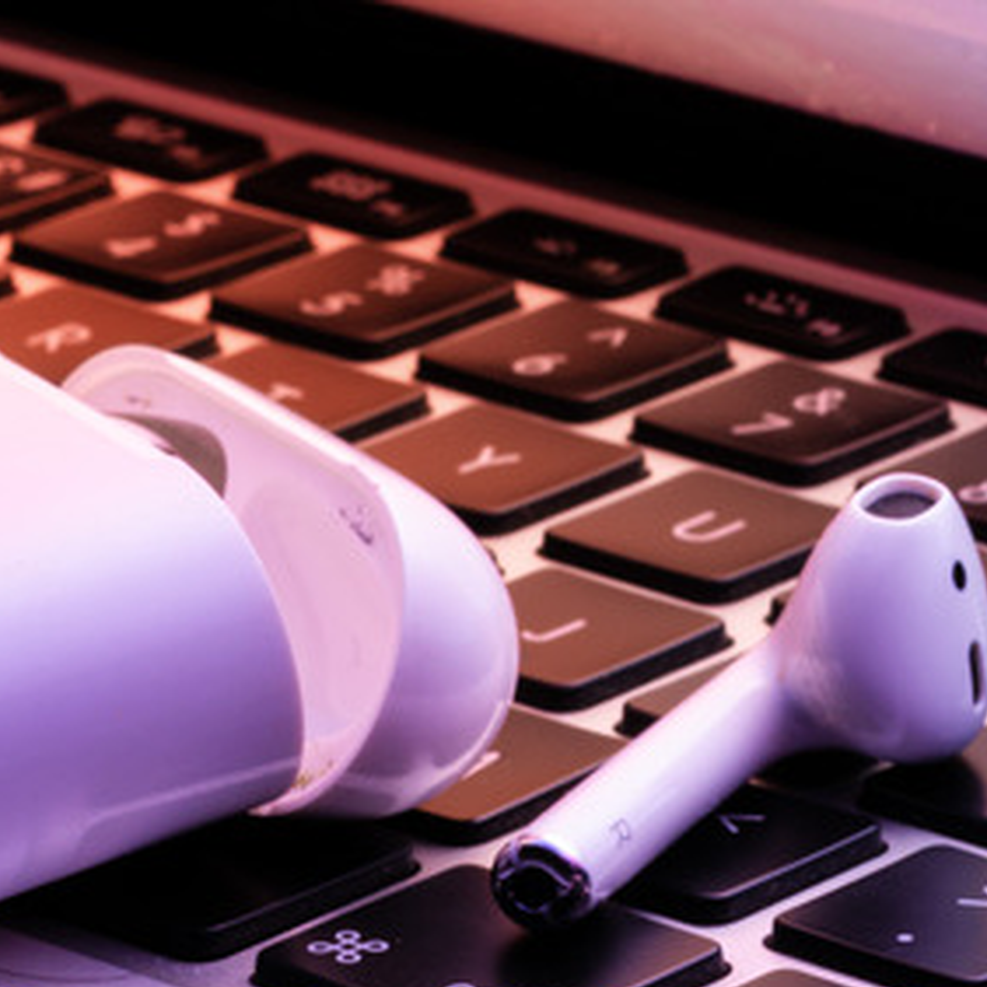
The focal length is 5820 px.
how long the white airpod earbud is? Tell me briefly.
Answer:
Around 3.9cm long.
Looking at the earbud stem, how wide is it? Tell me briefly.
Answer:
0.7cm wide.
